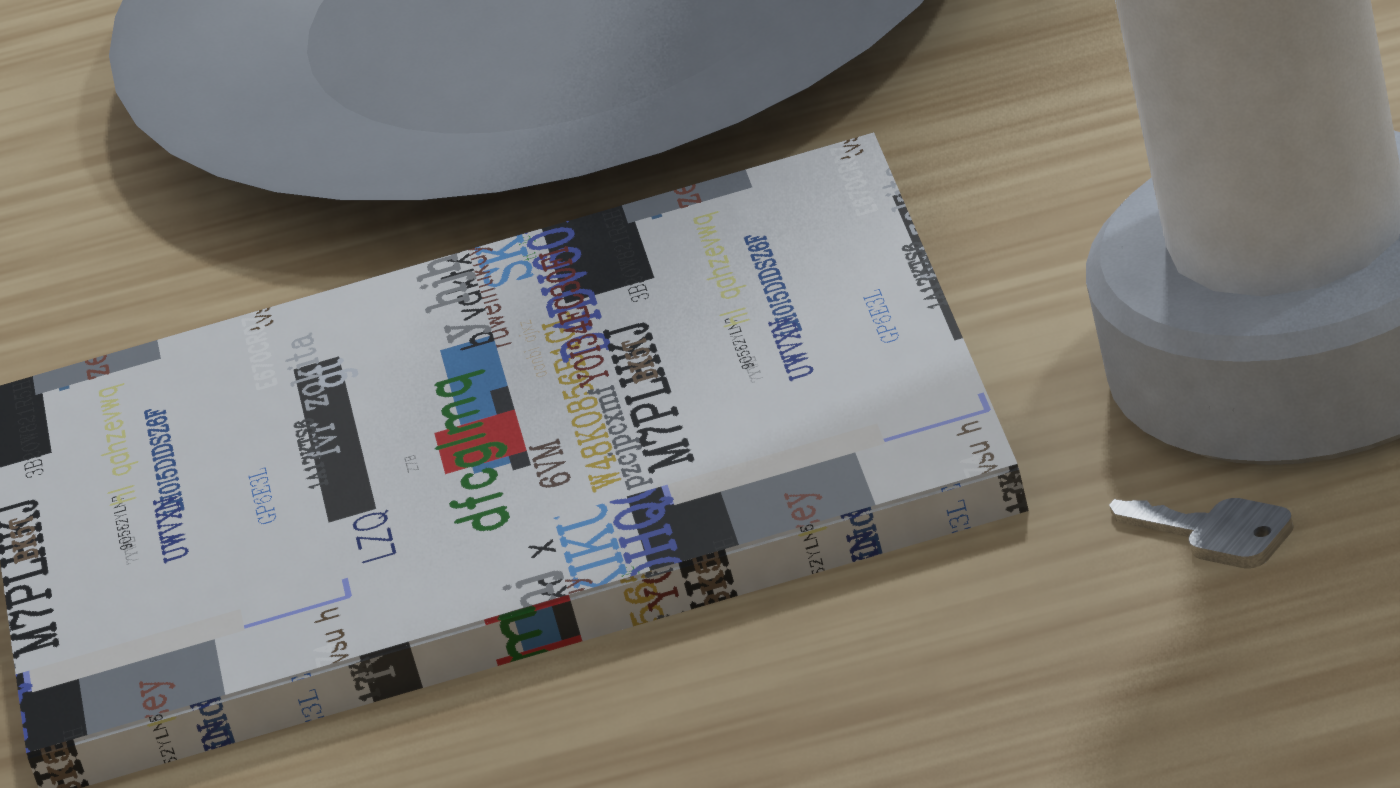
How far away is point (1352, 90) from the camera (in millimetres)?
1203

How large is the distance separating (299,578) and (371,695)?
0.04 m

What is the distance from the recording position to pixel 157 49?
4.826 ft

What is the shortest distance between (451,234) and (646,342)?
0.335ft

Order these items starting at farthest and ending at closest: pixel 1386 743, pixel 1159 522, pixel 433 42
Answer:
pixel 433 42, pixel 1159 522, pixel 1386 743

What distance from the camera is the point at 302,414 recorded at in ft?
4.30

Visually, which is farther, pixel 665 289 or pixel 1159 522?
pixel 665 289

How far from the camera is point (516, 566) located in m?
1.24

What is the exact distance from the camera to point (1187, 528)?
1212mm

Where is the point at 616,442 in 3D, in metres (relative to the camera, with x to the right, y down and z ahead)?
(-0.019, 0.011, 1.272)

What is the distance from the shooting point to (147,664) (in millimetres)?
1240

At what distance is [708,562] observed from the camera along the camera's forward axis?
122.7 centimetres

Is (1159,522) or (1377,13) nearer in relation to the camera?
(1159,522)

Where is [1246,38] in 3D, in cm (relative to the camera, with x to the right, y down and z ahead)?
(11.7, -7.6, 118.5)

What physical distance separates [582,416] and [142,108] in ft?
0.70

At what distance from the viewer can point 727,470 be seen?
125.3cm

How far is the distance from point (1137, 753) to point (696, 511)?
13.5cm
